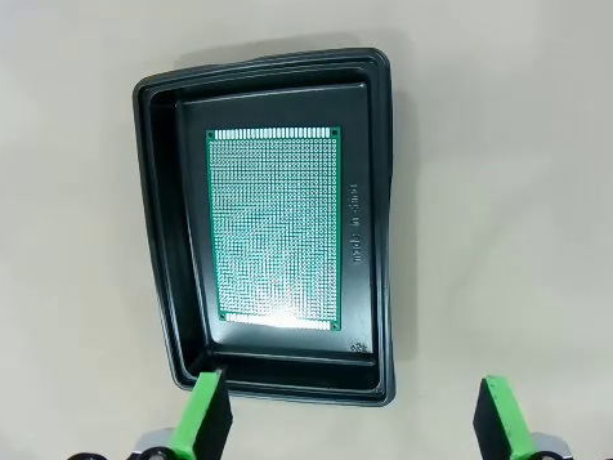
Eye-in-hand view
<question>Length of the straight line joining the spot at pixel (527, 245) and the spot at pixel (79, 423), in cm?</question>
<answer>39.4 cm</answer>
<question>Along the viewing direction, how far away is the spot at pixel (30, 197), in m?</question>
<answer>0.317 m</answer>
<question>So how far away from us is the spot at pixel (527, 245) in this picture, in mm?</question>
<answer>235 mm</answer>
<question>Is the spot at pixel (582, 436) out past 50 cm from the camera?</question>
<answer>no</answer>
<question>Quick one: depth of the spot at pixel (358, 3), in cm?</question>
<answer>23.0 cm</answer>
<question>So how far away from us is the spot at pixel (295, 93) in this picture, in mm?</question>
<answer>249 mm</answer>
